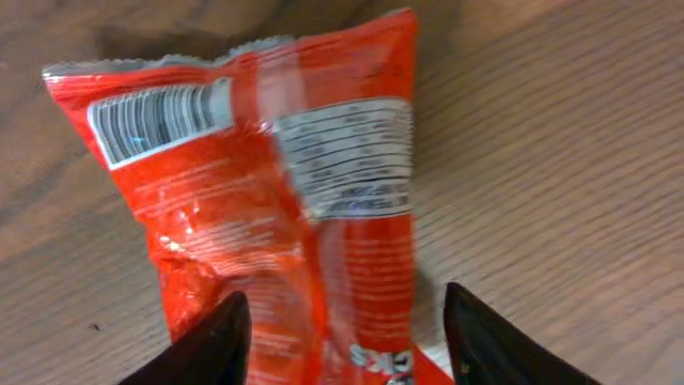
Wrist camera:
wrist view, fingers at the crinkled red plastic packet, up or down?
Shift up, then it points at the crinkled red plastic packet.

If the gripper were to line up with the crinkled red plastic packet, would it shift left or right?
Left for the crinkled red plastic packet.

